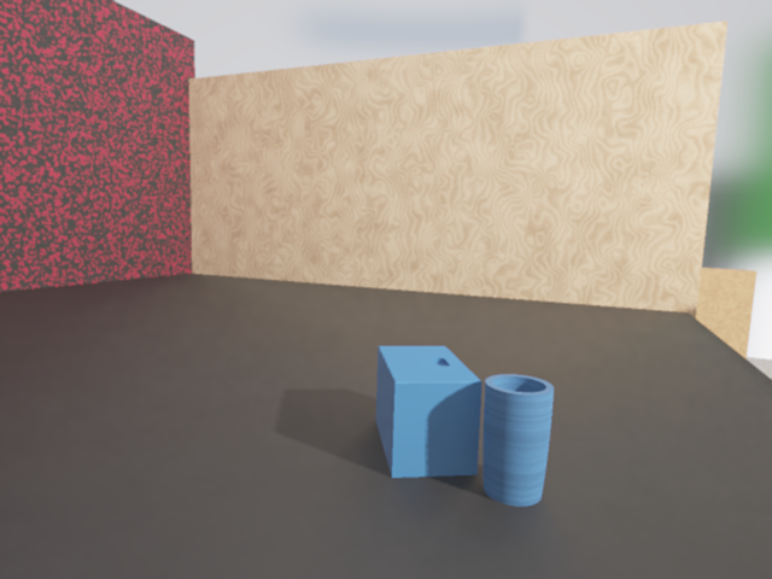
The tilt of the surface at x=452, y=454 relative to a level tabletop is 90°.
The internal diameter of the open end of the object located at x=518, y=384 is 24mm.
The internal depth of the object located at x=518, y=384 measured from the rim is 47mm.
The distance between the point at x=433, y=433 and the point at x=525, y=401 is 53mm.
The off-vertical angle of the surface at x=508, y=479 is 4°.
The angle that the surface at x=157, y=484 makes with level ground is 0°.
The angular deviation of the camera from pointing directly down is 83°.
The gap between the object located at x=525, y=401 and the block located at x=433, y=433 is 5mm.
